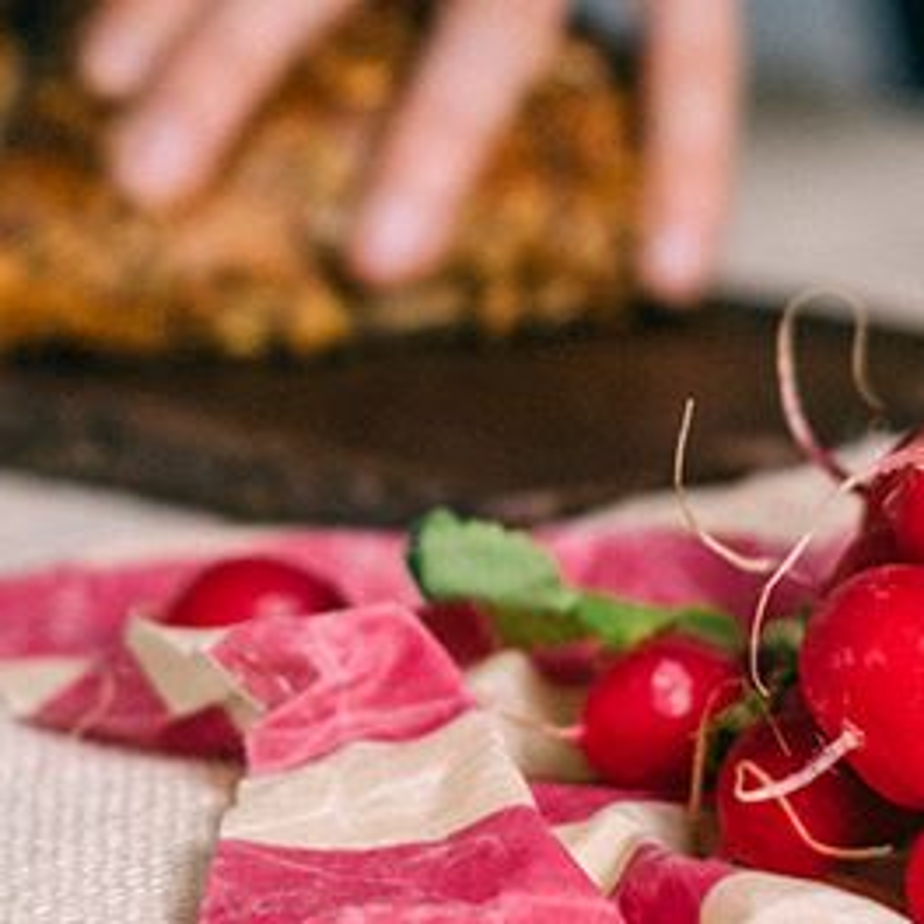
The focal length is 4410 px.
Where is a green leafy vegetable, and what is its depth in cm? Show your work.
Pixel: (540, 589)
Edges: (411, 547), (733, 649)
Size in the image = √((733 - 411)² + (649 - 547)²) = 338 px
True size ≈ 4.7 cm
Distance = focal length × true size / size in the image = 4410 × 4.7 / 338 = 61.3 cm
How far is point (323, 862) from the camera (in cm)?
55.5
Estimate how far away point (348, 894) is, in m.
0.544
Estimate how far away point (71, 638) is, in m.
0.677
